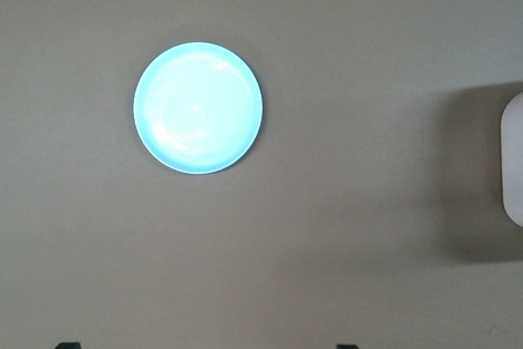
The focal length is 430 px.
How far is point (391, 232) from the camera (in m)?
0.637
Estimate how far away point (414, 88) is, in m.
0.614
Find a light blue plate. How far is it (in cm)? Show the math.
Location: (198, 104)
Edge pixels: (198, 42), (198, 173)
Size in the image = 173 − 42 = 131 px
Real size ≈ 18.5 cm
Depth = focal length × real size ÷ size in the image = 430 × 18.5 ÷ 131 = 60.7 cm
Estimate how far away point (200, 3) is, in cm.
61.6
